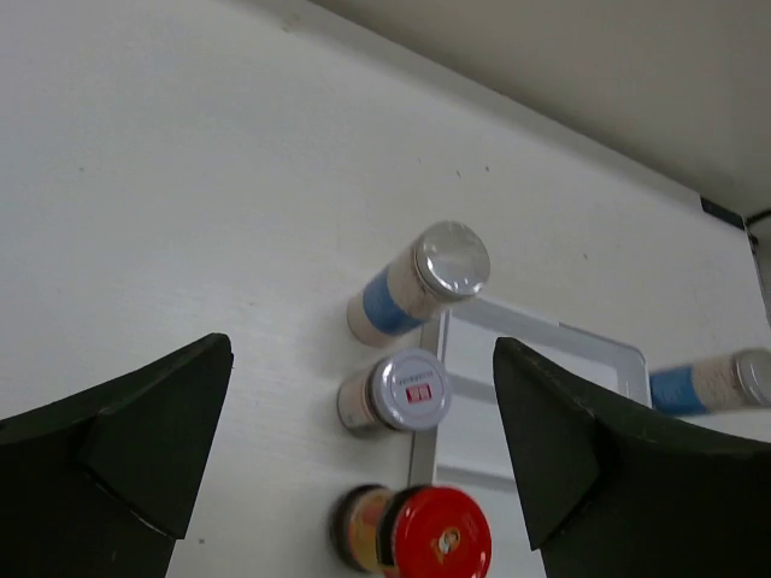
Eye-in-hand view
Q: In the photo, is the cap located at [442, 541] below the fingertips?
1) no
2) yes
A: 2)
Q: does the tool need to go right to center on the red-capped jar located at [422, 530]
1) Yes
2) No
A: 1)
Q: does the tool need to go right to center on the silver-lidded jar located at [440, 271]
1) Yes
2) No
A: 1)
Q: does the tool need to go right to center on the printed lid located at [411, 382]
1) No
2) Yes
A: 2)
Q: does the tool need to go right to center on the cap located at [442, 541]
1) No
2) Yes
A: 2)
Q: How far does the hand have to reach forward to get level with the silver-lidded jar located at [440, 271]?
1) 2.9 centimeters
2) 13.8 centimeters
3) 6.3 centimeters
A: 2)
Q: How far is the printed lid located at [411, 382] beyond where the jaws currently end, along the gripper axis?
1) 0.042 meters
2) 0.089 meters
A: 2)
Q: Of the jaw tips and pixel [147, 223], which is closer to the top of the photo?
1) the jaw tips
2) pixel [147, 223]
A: 2)
